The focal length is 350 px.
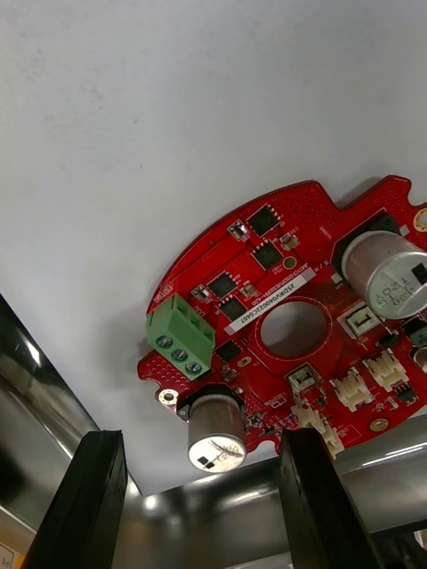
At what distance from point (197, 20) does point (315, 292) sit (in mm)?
65

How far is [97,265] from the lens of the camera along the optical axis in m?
0.085

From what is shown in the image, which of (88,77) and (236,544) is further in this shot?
(236,544)

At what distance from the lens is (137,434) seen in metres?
0.123

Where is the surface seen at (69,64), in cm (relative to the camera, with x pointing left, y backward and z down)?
(2.4, -6.3, -3.8)

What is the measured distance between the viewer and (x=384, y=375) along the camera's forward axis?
0.094 meters

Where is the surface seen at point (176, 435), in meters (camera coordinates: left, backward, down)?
(0.010, -0.126, 0.058)

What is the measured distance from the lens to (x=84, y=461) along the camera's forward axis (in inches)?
3.43

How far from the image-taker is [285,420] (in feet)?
0.364

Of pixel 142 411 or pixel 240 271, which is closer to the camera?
pixel 240 271

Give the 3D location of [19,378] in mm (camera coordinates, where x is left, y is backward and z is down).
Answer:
(53, -99, 29)

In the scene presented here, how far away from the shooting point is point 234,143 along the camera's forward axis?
0.074 m

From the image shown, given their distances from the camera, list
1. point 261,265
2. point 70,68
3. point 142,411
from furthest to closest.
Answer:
1. point 142,411
2. point 261,265
3. point 70,68

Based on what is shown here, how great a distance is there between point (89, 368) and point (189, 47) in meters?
0.086

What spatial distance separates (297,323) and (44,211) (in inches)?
2.73

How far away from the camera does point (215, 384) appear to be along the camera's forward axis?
0.103m

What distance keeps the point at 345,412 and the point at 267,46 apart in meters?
0.102

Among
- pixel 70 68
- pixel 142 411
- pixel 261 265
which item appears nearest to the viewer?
pixel 70 68

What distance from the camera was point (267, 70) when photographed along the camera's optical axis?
67 millimetres

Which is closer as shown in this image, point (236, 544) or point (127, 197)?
point (127, 197)

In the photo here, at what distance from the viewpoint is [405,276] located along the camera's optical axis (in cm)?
7.0
